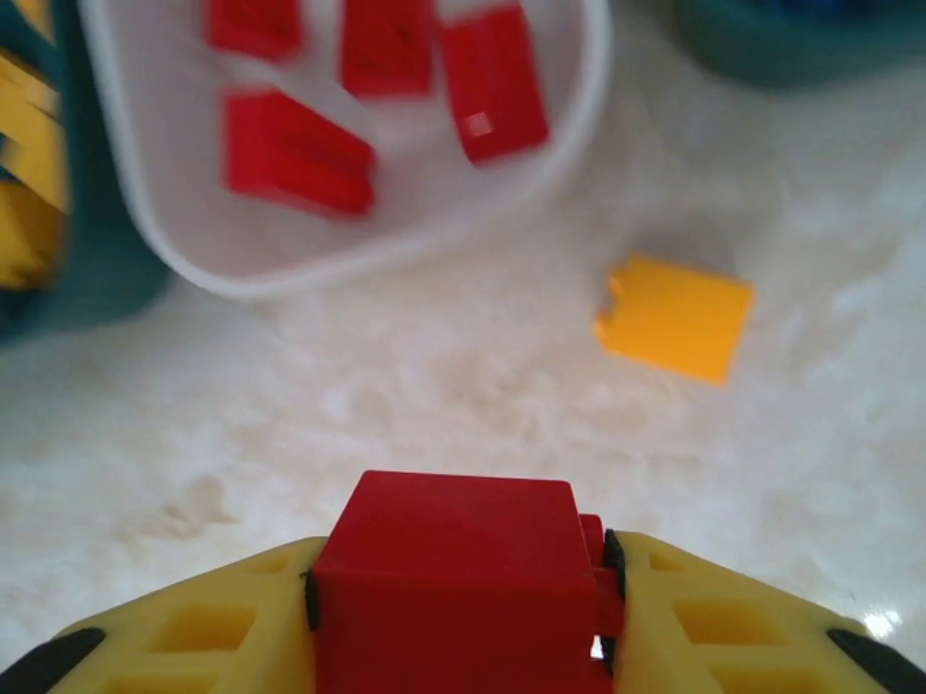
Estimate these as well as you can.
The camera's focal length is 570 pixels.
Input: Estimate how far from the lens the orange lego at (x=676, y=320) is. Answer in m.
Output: 0.174 meters.
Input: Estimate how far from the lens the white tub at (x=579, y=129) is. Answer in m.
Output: 0.147 meters.
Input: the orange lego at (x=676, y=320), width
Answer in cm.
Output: 4.2 centimeters.
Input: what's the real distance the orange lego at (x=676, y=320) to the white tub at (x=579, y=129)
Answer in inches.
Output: 2.6 inches.
